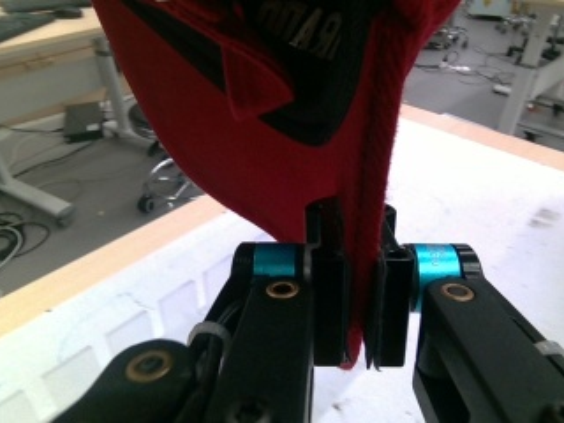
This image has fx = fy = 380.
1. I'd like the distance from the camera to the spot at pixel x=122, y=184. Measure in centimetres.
172.7 centimetres
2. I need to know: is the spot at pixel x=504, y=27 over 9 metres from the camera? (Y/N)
N
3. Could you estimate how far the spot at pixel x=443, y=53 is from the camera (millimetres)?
3379 millimetres
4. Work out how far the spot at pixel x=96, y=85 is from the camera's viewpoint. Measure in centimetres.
177.5 centimetres
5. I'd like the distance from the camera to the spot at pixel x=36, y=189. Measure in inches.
62.6 inches
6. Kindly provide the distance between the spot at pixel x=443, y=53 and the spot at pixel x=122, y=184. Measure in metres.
3.030 metres
